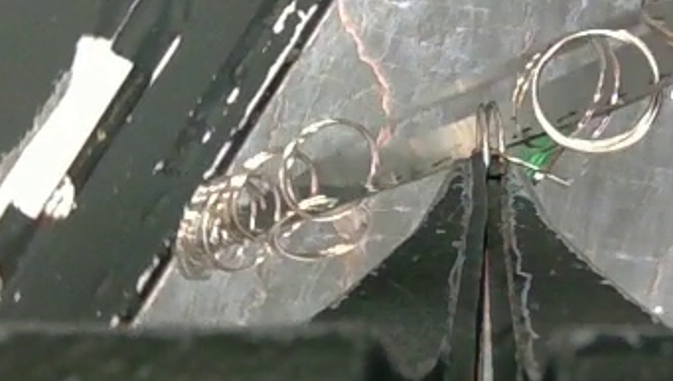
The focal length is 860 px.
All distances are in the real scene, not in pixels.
distance from the spot at column 178, row 58 to the spot at column 68, row 135 is roughly 5.0 cm
The spot at column 431, row 324 sits 8.0 cm from the camera.
Straight-line distance, the spot at column 113, row 95 to the spot at column 431, row 324: 29.3 cm.
